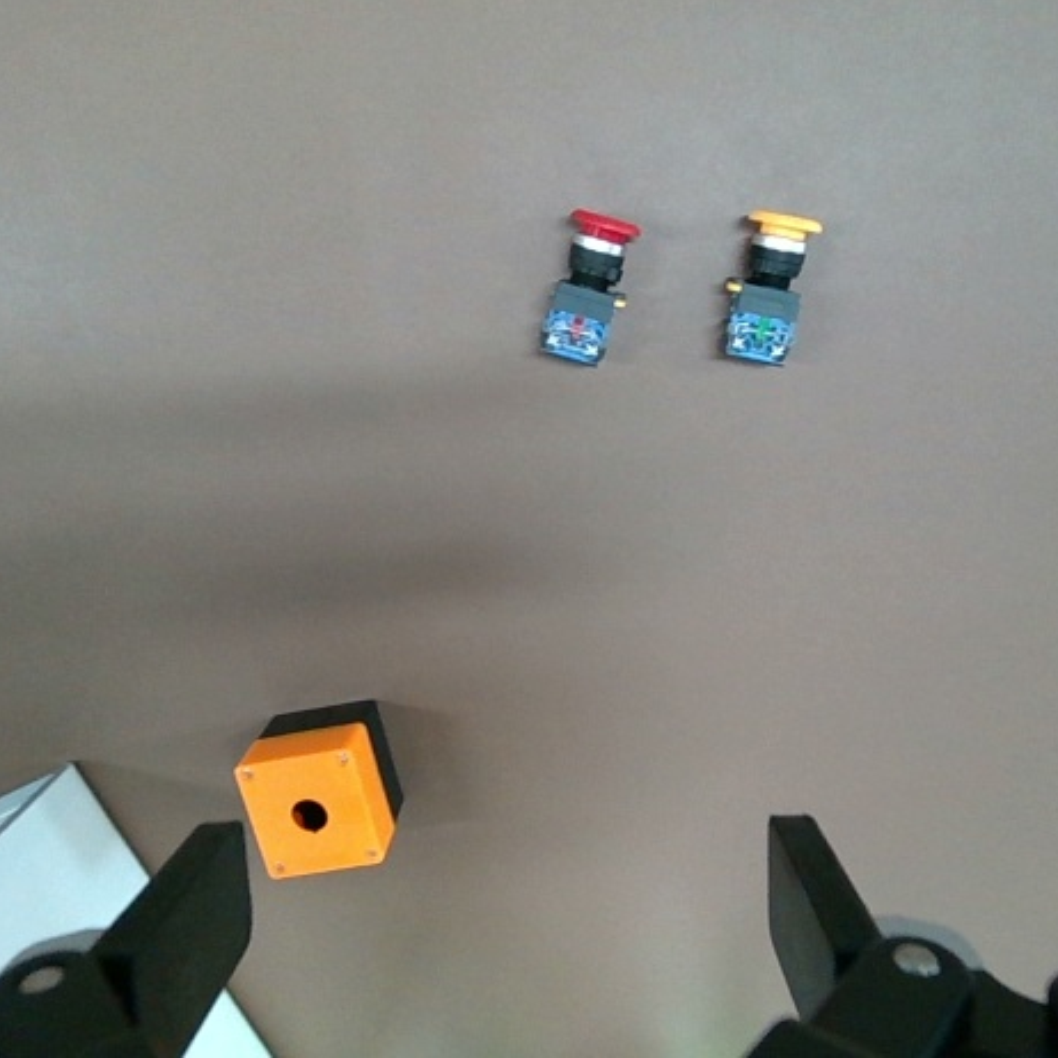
What distance separates the orange cube at 312,788 from the red button at 589,282?
=> ~32.8 centimeters.
Would the orange cube at 312,788 go between two walls 20 centimeters apart? (Y/N)
=> Y.
